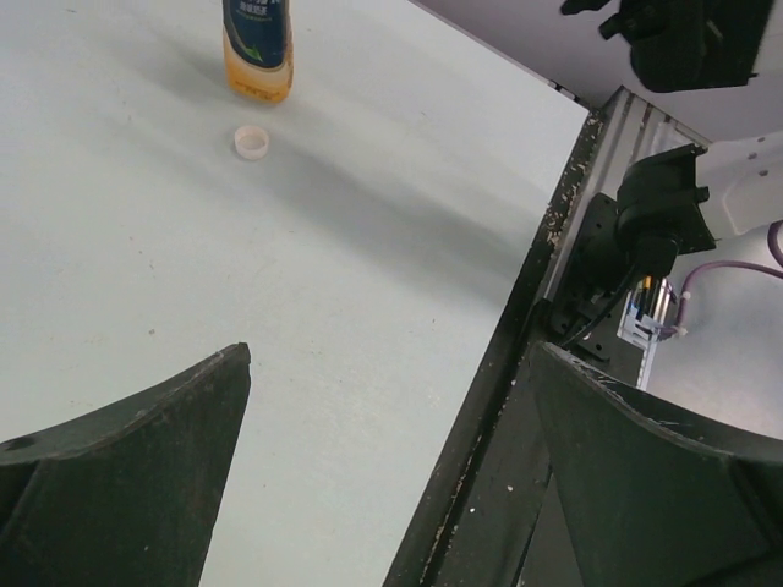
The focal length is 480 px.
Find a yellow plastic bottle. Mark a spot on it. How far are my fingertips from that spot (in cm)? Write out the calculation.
Where the fingertips would meet: at (389, 354), depth ≈ 14.9 cm
Yellow plastic bottle: at (257, 25), depth ≈ 40.0 cm
Forward = object depth − fingertip depth = 40.0 − 14.9 = 25.1 cm
Right of the fingertips ≈ -11.5 cm
Down from the fingertips ≈ -24.7 cm
Distance = √(forward² + right² + down²) = √(25.1² + (-11.5)² + (-24.7)²) = 37.0 cm
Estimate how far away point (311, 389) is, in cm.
38.6
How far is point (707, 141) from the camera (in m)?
0.659
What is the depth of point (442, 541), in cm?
36.6
